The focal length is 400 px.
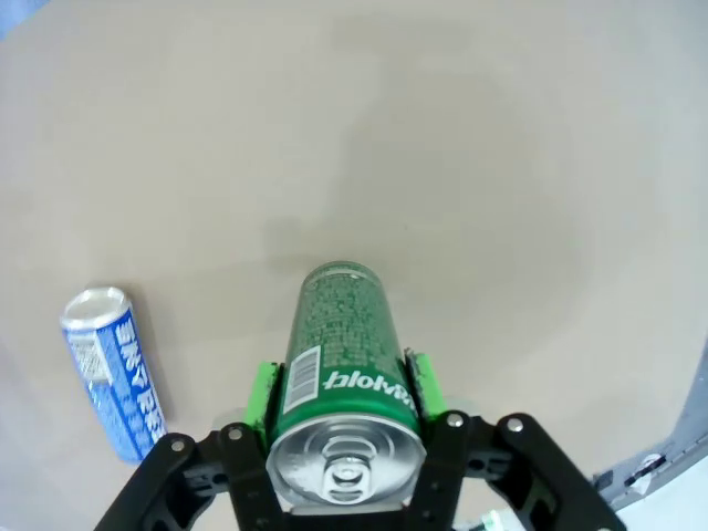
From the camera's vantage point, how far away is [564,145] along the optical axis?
227 mm

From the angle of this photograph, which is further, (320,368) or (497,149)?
(497,149)

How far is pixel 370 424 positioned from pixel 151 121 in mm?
210

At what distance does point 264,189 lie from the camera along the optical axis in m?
0.228

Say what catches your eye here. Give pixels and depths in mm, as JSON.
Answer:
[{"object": "blue can", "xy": [110, 371], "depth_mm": 219}, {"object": "green can", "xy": [343, 343], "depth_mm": 133}]

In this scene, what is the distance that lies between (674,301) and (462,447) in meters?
0.341

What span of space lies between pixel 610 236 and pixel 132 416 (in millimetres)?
378

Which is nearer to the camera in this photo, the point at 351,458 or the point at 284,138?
the point at 351,458

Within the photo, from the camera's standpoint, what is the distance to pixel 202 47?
18.9cm

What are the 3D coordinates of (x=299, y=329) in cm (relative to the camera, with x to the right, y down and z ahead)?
(-2.2, 2.2, 15.6)

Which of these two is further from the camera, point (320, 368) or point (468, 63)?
point (468, 63)

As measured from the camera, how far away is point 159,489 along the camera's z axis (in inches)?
3.21

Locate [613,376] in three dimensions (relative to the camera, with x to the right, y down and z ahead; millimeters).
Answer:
(254, 100, 318)

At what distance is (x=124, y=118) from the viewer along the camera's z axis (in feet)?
0.659

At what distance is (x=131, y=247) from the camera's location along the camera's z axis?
0.235 m

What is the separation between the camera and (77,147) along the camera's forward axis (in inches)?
8.03

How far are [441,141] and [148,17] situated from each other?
0.640 feet

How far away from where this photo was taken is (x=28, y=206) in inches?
8.45
